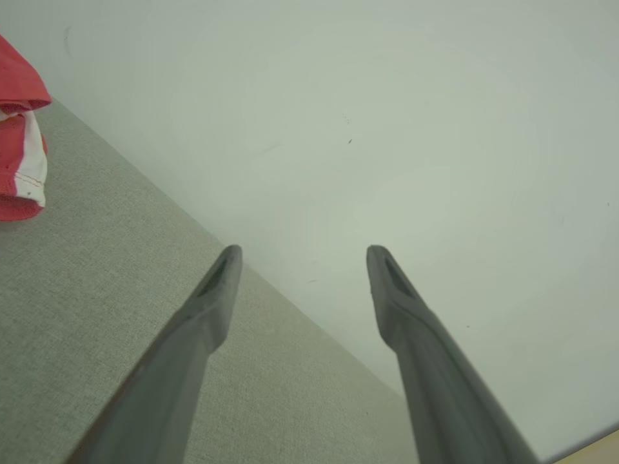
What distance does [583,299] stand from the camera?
76.8 centimetres

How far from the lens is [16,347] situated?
6.27 inches

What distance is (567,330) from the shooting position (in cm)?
80.1

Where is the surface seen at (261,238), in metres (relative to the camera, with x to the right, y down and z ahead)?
(-0.094, 0.012, 0.591)

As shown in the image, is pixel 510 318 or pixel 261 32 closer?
pixel 261 32

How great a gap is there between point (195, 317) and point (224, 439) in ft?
0.699

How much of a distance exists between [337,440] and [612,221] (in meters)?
0.776

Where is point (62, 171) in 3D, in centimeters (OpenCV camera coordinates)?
(-23.0, -5.7, 27.6)

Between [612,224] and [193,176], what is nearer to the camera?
[193,176]

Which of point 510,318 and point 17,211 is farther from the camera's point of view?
point 510,318

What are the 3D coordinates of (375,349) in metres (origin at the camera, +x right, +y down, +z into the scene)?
(0.160, 0.289, 0.750)

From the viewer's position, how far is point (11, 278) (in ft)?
0.590

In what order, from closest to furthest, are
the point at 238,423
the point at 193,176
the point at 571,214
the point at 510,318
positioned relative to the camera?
the point at 238,423 → the point at 193,176 → the point at 571,214 → the point at 510,318

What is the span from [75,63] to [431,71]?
0.549m

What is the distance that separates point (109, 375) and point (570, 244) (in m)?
0.881

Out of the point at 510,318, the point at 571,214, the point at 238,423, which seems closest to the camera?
the point at 238,423

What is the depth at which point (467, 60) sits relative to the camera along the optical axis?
1.718ft

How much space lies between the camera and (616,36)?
53.8cm

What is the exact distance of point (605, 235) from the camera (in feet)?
2.299

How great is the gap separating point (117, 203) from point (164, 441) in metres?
0.317

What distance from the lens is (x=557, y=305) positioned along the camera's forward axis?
76.1cm

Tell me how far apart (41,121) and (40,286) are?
0.211 m

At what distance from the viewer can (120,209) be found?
1.007ft
